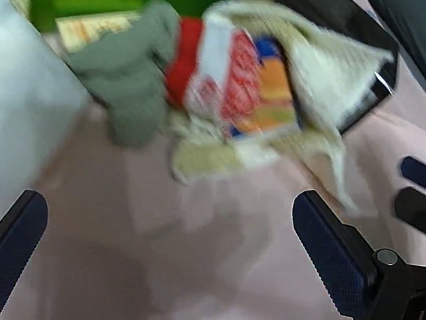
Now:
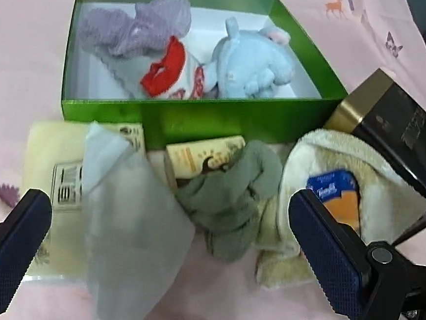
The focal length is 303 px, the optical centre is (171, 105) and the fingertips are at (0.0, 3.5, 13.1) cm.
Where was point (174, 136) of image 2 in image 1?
[66, 9]
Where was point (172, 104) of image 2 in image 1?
out of view
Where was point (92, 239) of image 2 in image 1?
out of view
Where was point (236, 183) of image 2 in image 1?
[136, 41]
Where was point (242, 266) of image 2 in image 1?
[153, 155]
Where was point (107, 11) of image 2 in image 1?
out of view
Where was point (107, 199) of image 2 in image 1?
out of view
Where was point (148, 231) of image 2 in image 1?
[22, 90]
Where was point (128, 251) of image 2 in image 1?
out of view
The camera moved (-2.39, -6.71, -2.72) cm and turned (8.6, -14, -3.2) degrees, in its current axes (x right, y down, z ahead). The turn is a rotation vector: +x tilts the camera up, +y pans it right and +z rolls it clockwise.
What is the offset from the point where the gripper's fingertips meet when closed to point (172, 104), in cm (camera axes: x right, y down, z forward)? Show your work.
In image 1: out of view, so can't triangulate
Depth ≈ 22.7 cm
Right of the camera = (x - centre x) * depth / focal length = (172 - 171) * 22.7 / 303 = 0.1 cm
Down from the camera = (y - centre y) * depth / focal length = (104 - 105) * 22.7 / 303 = -0.1 cm
Offset = (right, down, depth) - fingertips = (0.1, -0.1, 22.7) - (0.0, 3.5, 13.1) = (0.1, -3.6, 9.6) cm
Between the fingers? no
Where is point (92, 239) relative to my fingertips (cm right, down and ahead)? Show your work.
In image 1: out of view, so can't triangulate
Depth ≈ 16.2 cm
Right of the camera ≈ -4.6 cm
Down from the camera ≈ 7.9 cm
Offset = (right, down, depth) - fingertips = (-4.6, 7.9, 16.2) - (0.0, 3.5, 13.1) = (-4.6, 4.4, 3.1) cm
Between the fingers? no
